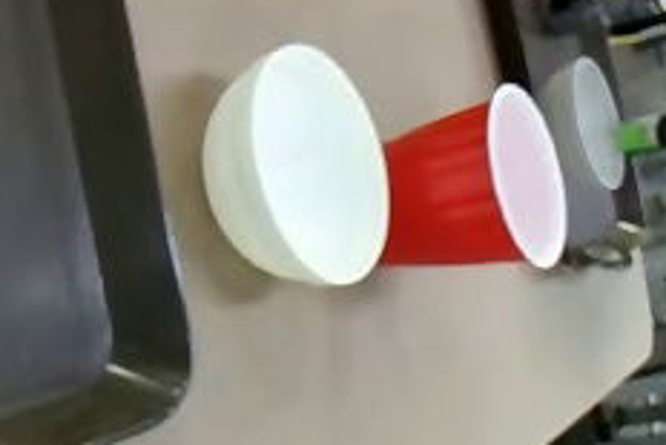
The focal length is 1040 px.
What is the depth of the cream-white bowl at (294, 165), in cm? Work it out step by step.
True size ≈ 10.7 cm
Edge pixels: (265, 54), (323, 285)
Apparent size = sqrt((323 - 265)^2 + (285 - 54)^2) = 238 px
Distance from the camera = focal length * true size / apparent size = 1040 * 10.7 / 238 = 46.8 cm
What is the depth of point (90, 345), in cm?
41.9
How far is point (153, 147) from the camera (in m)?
0.415
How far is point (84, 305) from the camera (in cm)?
41.8
